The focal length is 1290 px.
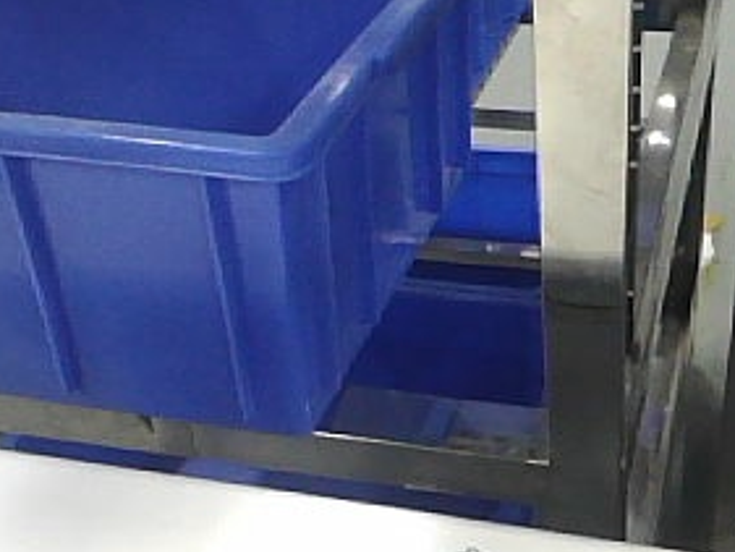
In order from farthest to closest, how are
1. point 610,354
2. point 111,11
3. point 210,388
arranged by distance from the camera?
point 111,11
point 210,388
point 610,354

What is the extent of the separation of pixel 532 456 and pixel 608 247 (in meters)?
0.158

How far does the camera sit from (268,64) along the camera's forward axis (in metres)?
0.922

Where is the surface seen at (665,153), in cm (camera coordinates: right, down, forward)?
(20.7, -8.6, 88.9)

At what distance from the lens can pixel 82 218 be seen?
2.055 ft

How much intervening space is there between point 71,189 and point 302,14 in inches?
12.79

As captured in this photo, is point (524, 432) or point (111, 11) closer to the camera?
point (524, 432)

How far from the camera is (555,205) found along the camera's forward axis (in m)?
0.552

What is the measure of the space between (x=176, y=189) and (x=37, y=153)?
63 millimetres

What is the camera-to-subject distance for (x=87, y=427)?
27.82 inches

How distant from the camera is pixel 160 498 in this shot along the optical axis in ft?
1.940

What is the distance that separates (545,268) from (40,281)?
0.828 ft

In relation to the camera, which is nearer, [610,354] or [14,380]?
[610,354]

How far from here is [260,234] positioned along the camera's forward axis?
1.972 feet

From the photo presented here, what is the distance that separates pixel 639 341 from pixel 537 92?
18.9cm

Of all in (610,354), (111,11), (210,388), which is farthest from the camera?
(111,11)

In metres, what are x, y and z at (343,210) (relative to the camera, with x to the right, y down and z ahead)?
(-0.011, -0.033, 0.653)

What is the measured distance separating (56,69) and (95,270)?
38.5cm

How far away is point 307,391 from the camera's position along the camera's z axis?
2.136ft

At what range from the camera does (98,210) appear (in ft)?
2.034

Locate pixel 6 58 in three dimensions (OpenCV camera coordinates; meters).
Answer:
(-0.265, -0.160, 0.996)

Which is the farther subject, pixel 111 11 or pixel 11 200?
pixel 111 11

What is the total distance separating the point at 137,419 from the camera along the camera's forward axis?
697mm
